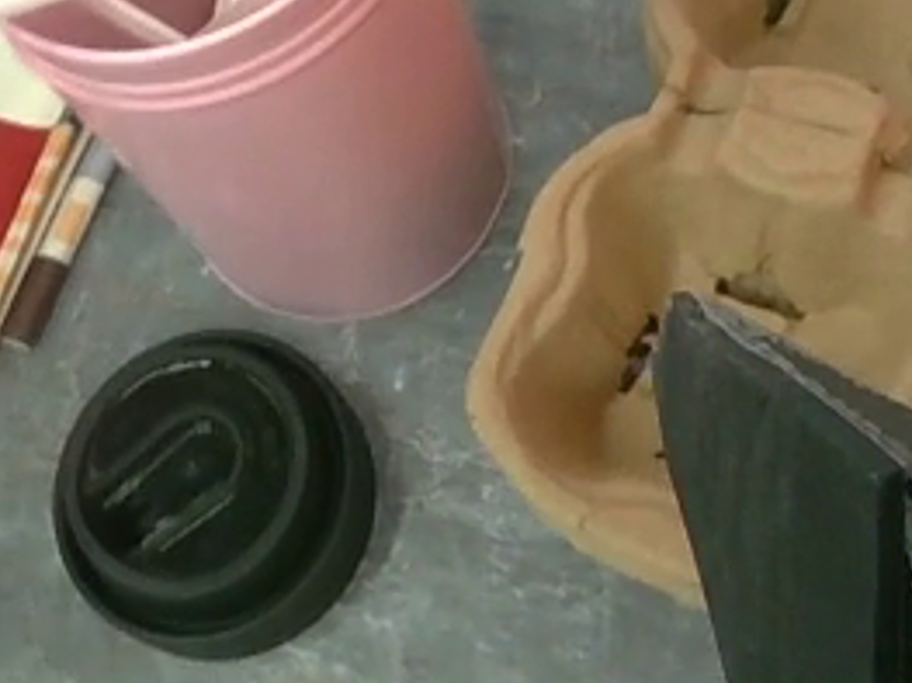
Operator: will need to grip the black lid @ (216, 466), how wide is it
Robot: 3.3in
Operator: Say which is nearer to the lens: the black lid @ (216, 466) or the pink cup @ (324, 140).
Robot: The pink cup
